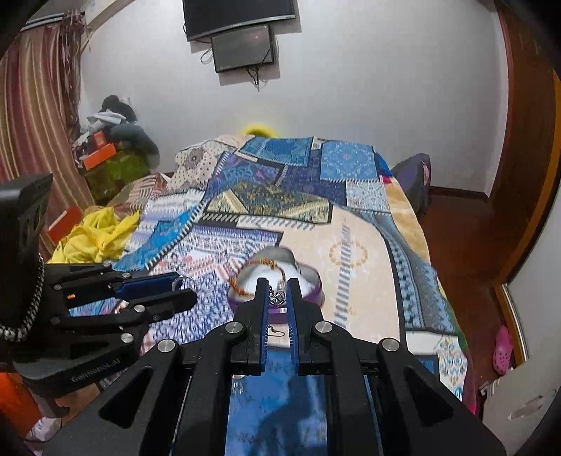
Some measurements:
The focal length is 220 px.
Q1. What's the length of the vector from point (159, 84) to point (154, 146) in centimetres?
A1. Estimated: 54.1 centimetres.

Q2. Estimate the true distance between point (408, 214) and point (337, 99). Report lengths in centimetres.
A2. Looks like 103.6 centimetres.

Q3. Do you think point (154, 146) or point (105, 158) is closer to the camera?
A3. Point (105, 158) is in front.

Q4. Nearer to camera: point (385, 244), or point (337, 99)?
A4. Point (385, 244) is closest.

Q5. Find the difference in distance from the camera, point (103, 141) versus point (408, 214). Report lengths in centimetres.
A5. About 60.8 centimetres.

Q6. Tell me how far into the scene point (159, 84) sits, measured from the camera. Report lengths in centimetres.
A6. Depth: 119.7 centimetres.

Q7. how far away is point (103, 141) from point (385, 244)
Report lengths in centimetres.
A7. Estimated: 175.8 centimetres.

